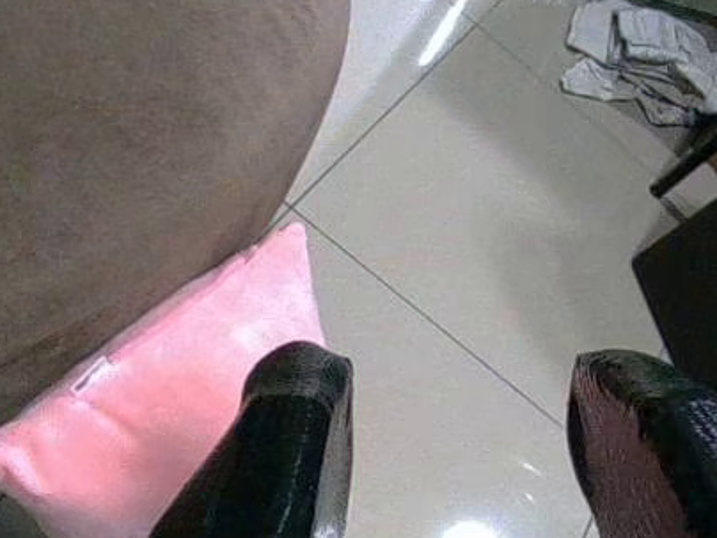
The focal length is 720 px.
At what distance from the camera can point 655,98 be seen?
4.381 feet

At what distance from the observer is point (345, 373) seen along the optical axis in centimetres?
9.0

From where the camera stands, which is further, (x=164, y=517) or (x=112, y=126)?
(x=112, y=126)

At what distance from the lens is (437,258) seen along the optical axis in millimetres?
1017

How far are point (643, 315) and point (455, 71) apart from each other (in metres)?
0.499

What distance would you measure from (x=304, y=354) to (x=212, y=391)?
422 mm

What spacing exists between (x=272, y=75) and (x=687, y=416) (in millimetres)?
513

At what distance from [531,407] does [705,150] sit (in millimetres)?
556

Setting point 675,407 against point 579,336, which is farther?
point 579,336

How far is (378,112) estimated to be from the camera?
1100mm

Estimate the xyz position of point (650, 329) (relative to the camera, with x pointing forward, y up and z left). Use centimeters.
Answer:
(109.8, -9.4, -45.4)

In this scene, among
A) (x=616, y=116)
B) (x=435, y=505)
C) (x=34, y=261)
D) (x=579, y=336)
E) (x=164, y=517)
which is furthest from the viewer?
(x=616, y=116)

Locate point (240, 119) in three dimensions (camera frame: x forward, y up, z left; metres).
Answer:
(0.519, 0.103, 0.082)

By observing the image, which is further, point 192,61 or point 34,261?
point 192,61

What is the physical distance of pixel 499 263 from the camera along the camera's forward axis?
105.1 cm

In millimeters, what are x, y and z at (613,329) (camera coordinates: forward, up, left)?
(1070, -92, -385)

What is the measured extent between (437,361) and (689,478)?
884 millimetres

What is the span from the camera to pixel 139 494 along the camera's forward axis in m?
0.464

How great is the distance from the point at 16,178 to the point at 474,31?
100.5cm

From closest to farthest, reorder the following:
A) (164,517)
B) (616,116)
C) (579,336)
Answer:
(164,517)
(579,336)
(616,116)

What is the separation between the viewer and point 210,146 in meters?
0.499

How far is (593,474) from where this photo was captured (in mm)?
93

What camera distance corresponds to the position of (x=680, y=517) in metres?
0.063
